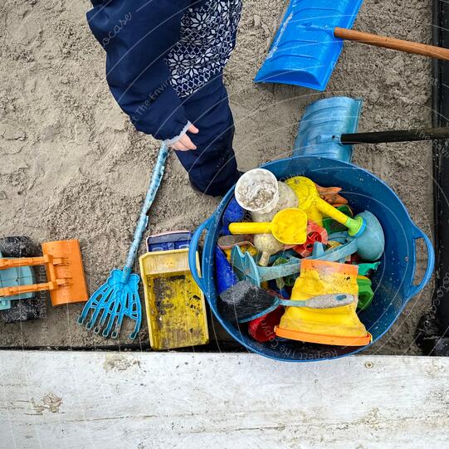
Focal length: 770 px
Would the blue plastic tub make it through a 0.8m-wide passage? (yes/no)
yes
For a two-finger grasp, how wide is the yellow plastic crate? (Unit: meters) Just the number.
0.11
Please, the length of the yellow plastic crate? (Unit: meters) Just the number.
0.19
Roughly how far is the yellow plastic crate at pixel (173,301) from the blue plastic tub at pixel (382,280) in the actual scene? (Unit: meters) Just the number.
0.40
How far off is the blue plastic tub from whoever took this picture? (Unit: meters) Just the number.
1.48
